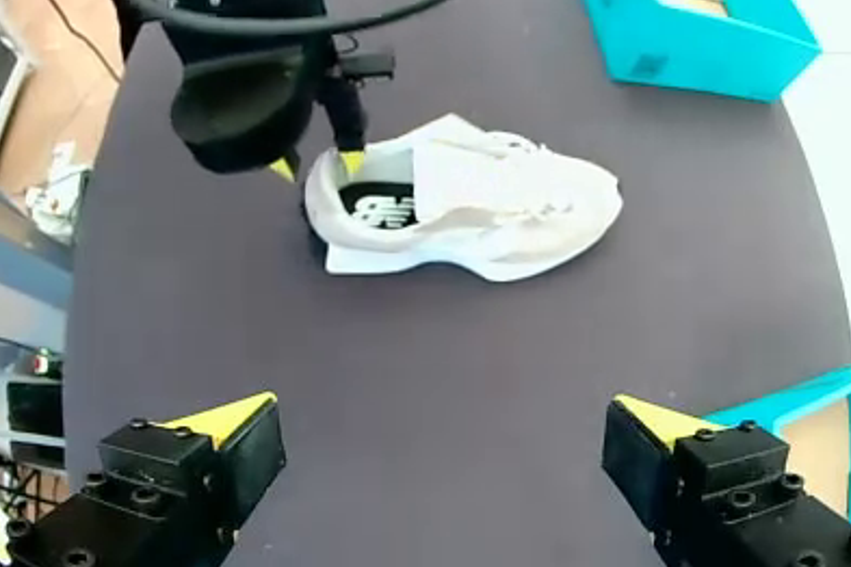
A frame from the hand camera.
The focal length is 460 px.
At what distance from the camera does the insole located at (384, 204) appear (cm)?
about 39.7 cm

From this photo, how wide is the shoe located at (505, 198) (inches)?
about 4.8 in

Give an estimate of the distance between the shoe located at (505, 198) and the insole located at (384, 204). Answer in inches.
about 4.3 in

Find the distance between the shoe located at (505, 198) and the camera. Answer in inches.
about 14.1 in

